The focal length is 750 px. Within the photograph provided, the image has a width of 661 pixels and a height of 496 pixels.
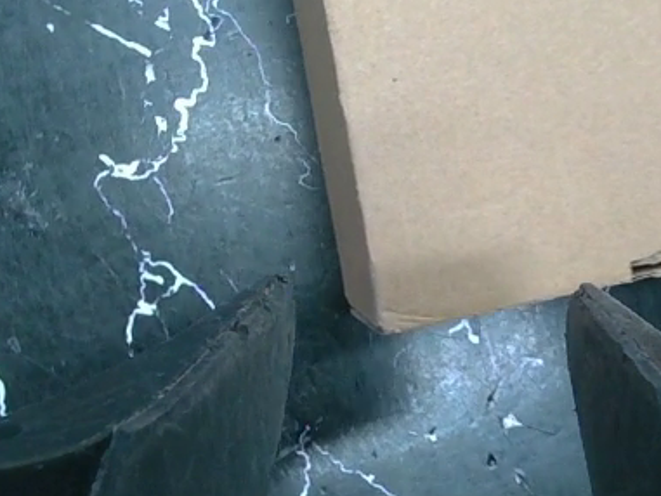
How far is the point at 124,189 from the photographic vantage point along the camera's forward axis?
21.7 cm

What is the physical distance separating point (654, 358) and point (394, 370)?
0.433 ft

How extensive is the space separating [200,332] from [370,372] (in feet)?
0.37

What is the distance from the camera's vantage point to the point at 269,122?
221 mm

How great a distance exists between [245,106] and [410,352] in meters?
0.09

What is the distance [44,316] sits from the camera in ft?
0.70

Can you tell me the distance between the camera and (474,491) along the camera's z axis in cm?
22.8

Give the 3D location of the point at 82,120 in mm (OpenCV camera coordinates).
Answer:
(-67, -35, 216)

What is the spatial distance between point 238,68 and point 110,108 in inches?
1.45

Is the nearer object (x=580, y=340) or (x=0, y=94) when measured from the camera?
(x=580, y=340)

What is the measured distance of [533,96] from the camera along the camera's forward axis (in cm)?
16.5

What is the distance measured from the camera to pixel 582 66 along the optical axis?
166 mm

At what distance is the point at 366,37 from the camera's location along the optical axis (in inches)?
6.39

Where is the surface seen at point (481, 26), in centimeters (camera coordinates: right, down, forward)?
(3.4, -5.0, 16.4)

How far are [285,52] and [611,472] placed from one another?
155mm

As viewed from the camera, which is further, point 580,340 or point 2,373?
point 2,373

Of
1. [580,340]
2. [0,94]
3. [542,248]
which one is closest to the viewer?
[580,340]

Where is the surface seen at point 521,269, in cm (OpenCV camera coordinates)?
(4.3, 0.5, 16.5)

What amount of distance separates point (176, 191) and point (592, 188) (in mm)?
115

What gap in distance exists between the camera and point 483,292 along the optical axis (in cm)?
16.4

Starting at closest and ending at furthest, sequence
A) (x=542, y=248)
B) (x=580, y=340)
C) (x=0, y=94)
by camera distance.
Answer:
(x=580, y=340) < (x=542, y=248) < (x=0, y=94)

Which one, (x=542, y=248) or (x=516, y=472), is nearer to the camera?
(x=542, y=248)

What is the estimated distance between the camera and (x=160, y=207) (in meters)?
0.22
